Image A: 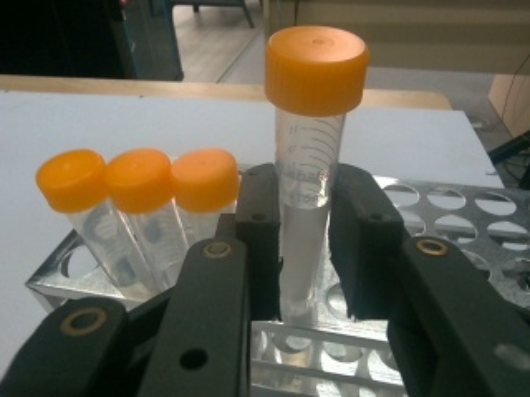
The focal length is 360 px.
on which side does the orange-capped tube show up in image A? left
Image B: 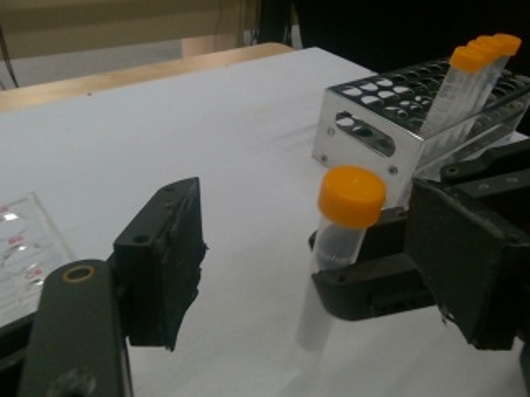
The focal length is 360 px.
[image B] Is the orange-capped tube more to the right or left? right
